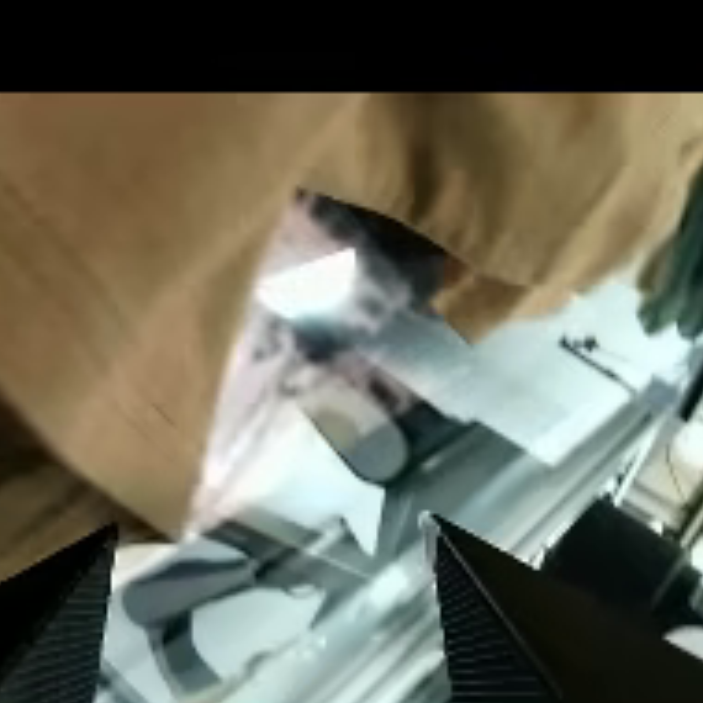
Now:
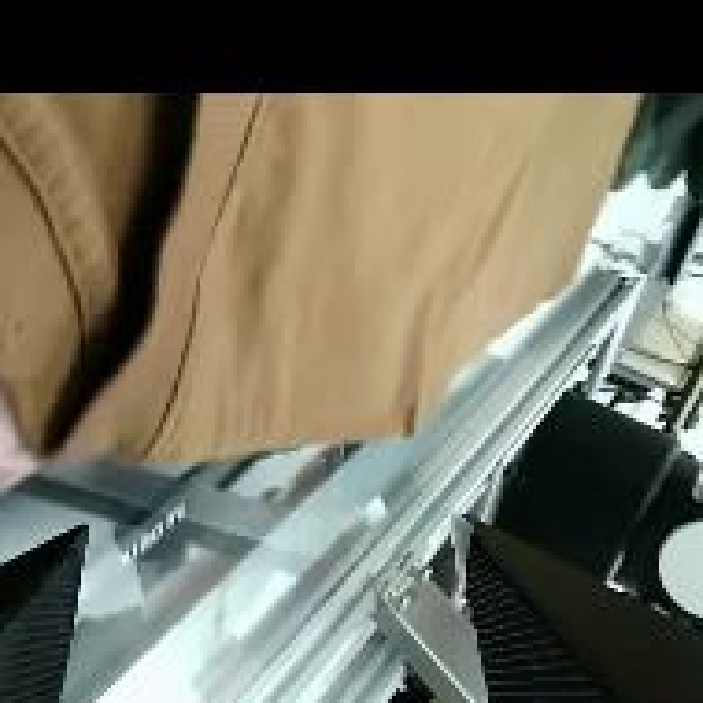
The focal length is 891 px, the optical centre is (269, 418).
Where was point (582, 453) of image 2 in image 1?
[608, 541]
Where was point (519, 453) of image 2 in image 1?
[557, 534]
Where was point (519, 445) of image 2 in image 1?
[559, 527]
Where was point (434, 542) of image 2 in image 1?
hidden
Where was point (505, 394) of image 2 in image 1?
[552, 484]
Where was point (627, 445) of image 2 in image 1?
[645, 540]
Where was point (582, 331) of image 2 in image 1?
[614, 444]
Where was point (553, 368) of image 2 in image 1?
[589, 476]
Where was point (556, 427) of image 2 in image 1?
[589, 518]
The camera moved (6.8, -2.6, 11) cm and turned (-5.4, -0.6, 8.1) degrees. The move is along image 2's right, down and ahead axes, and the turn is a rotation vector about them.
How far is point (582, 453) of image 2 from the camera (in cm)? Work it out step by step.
In image 1: (608, 541)
Lens distortion: small
With the camera's turn undone = (608, 541) rotated by (5.4, 0.6, -8.1) degrees = (625, 407)
Shift in y = 407 - 453 = -46 px
Pixels from centre = 407 - 418 = -11 px
Depth = (focal length * move down - pixels from centre * move ahead) / shift = (891 * (-2.6) - (-11) * 11) / (-46) = (-2316.6 - (-121)) / (-46) = -2195.6 / (-46) = 47.7 cm
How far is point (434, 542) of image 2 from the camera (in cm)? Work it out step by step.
In image 1: hidden, so can't triangulate
Depth ≈ 41.0 cm
